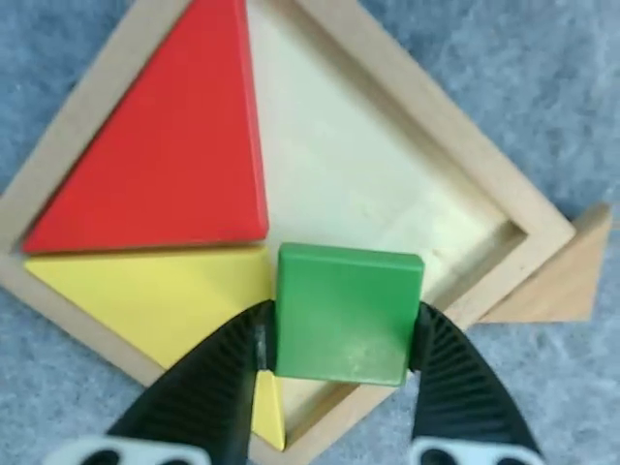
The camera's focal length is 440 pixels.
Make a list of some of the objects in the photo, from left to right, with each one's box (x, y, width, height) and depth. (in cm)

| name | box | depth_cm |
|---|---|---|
| wooden puzzle tray | [0, 0, 575, 465] | 11.8 |
| red triangle block | [24, 0, 243, 253] | 11.1 |
| yellow triangle block | [25, 247, 260, 203] | 12.4 |
| brown wooden triangle block | [480, 203, 132, 120] | 12.3 |

